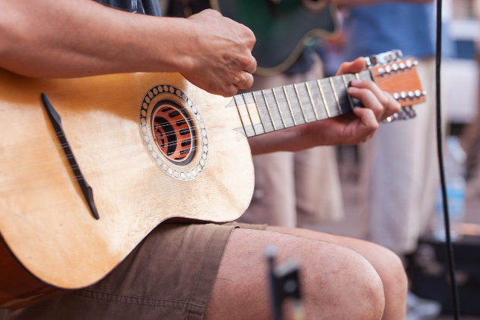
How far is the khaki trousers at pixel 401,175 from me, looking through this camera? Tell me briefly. Close to 286 cm.
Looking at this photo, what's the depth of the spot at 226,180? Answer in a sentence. It's roughly 184 cm from the lens.
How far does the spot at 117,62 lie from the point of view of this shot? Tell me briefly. Roughly 168 cm from the viewpoint.
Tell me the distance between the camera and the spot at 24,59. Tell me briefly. About 160 cm from the camera.
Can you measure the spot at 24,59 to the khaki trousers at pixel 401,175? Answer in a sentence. It comes to 165 cm.
